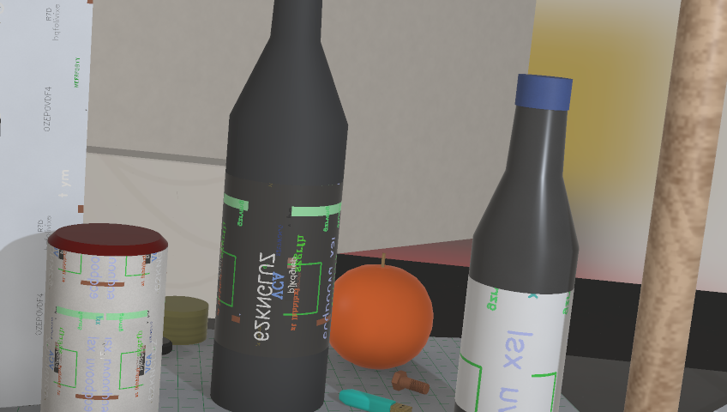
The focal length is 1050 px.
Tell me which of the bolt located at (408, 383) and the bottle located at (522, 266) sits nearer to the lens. bottle
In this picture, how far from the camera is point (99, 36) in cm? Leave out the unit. 411.1
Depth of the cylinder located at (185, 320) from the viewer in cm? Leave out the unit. 79.2
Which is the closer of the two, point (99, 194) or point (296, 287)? point (296, 287)
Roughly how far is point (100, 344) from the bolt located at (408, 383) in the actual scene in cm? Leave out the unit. 24.4
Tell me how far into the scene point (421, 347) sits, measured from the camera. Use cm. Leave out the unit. 76.7
